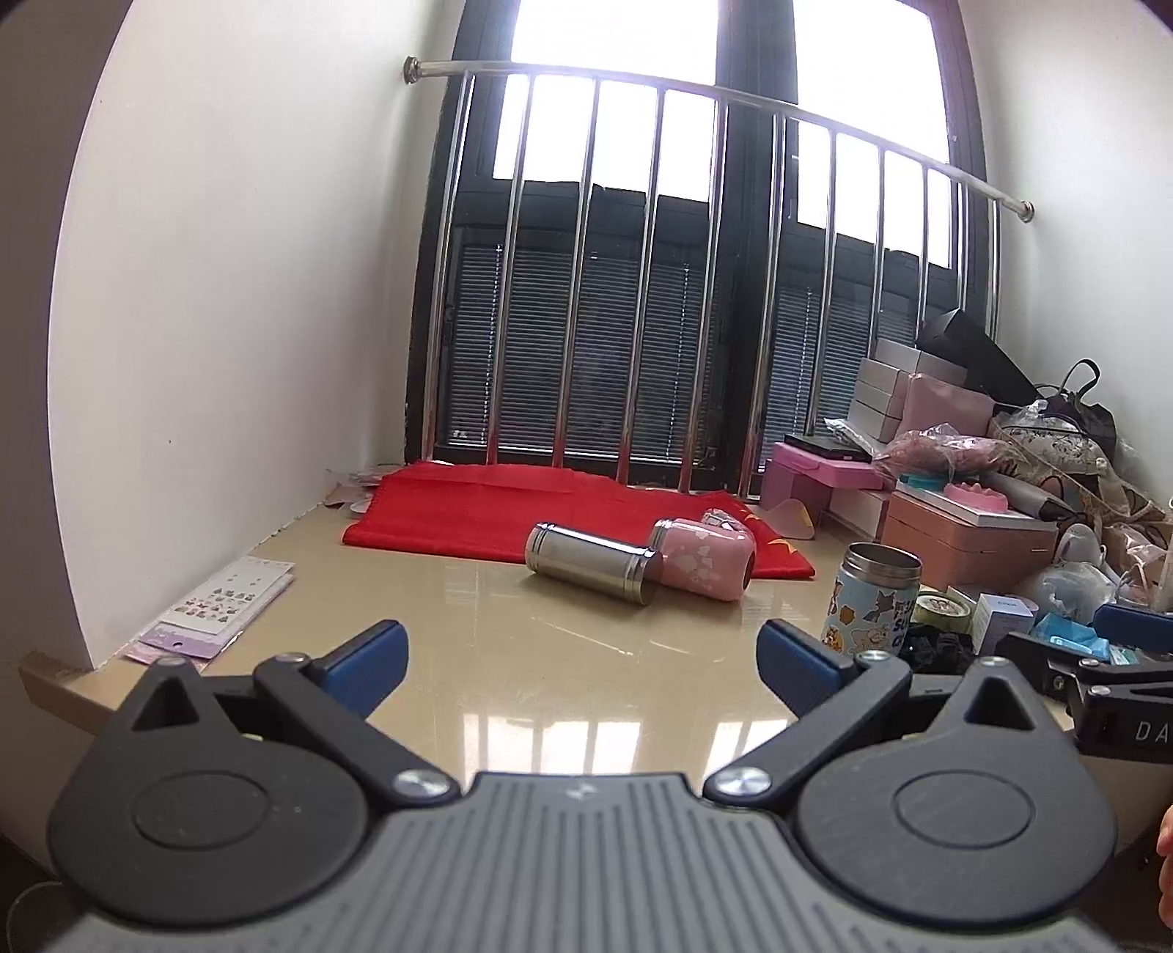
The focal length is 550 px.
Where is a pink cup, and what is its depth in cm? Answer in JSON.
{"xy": [706, 557], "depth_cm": 60.9}
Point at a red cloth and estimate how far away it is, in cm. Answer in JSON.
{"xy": [470, 511], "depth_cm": 80.4}
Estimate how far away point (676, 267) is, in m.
1.129
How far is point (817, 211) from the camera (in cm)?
109.7
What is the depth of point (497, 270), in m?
1.089
